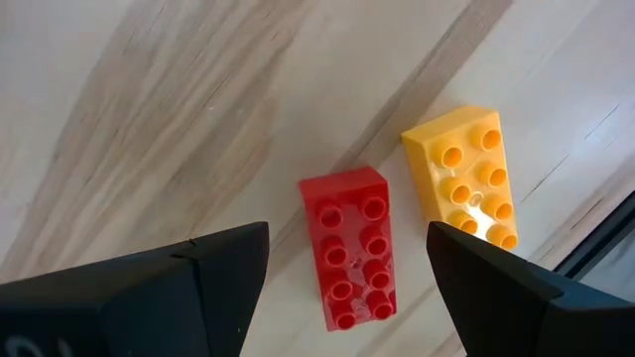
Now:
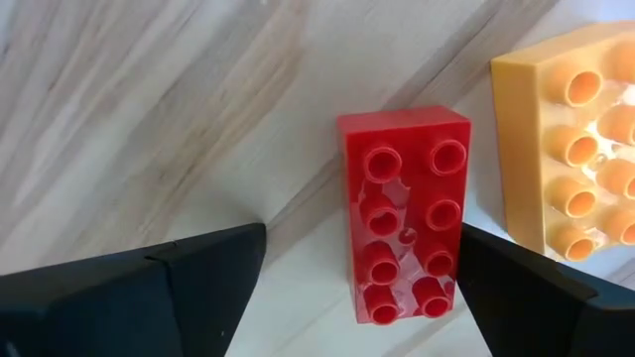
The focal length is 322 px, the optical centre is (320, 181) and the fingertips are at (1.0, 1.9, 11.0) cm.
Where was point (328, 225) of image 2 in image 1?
[300, 260]
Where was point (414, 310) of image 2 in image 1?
[368, 316]
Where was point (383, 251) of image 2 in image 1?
[339, 275]
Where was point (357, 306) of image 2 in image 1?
[327, 319]
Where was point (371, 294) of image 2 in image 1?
[335, 307]
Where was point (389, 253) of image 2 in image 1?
[344, 276]
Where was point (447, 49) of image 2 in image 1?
[372, 127]
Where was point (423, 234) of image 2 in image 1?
[366, 261]
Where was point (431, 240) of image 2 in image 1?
[372, 264]
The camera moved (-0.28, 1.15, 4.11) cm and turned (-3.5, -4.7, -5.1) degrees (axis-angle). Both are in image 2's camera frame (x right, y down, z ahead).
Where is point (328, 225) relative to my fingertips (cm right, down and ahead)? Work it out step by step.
Same point in image 1: (300, 260)
Lens distortion: small, but the shift is too small to rely on once the turn is undone
Estimated depth ~ 12.1 cm
Right of the camera = (x - centre x) * depth / focal length = (328 - 320) * 12.1 / 322 = 0.3 cm
Down from the camera = (y - centre y) * depth / focal length = (225 - 181) * 12.1 / 322 = 1.7 cm
Offset = (right, down, depth) - fingertips = (0.3, 1.7, 12.1) - (1.0, 1.9, 11.0) = (-0.7, -0.2, 1.1) cm
Between the fingers? maybe
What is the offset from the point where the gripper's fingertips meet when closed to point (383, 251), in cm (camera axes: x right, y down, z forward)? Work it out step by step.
Same point in image 1: (339, 275)
Lens distortion: small
With the camera's turn undone = (339, 275) rotated by (3.5, 4.7, 5.1) degrees = (358, 257)
Disparity in x = 358 - 383 = -25 px
Pixels from centre = 358 - 320 = 38 px
Depth = (focal length * move right - pixels from centre * move ahead) / disparity = (322 * (-0.28) - 38 * 4.11) / (-25) = (-90.16 - 156.18) / (-25) = -246.34 / (-25) = 9.9 cm
Right of the camera = (x - centre x) * depth / focal length = (383 - 320) * 9.9 / 322 = 1.9 cm
Down from the camera = (y - centre y) * depth / focal length = (251 - 181) * 9.9 / 322 = 2.2 cm
Offset = (right, down, depth) - fingertips = (1.9, 2.2, 9.9) - (1.0, 1.9, 11.0) = (0.9, 0.3, -1.1) cm
Between the fingers? yes
